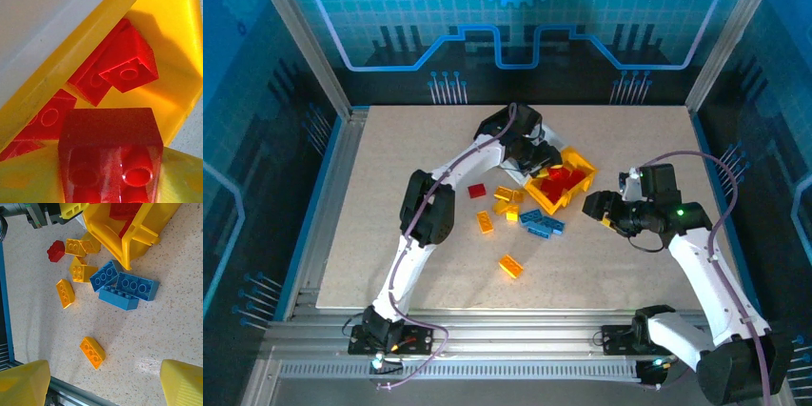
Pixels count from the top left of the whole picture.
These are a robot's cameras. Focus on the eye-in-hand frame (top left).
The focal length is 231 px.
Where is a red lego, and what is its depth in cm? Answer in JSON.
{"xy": [112, 149], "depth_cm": 6.8}
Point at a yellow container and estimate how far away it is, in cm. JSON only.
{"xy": [179, 7], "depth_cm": 12.8}
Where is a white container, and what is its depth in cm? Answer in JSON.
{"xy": [5, 7], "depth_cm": 9.6}
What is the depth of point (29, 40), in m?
0.073
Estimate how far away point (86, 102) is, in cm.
18.8
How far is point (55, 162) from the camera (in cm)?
7.4
